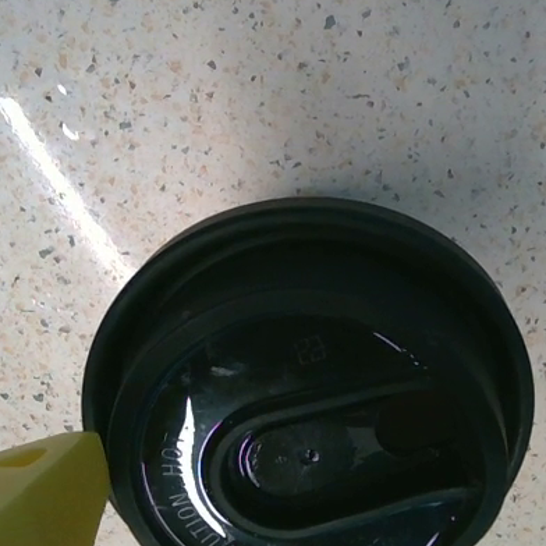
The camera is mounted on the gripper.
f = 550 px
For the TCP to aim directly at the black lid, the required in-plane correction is 0.2 inches to the left and 0.4 inches up.
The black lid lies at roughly 3.6 inches from the camera.
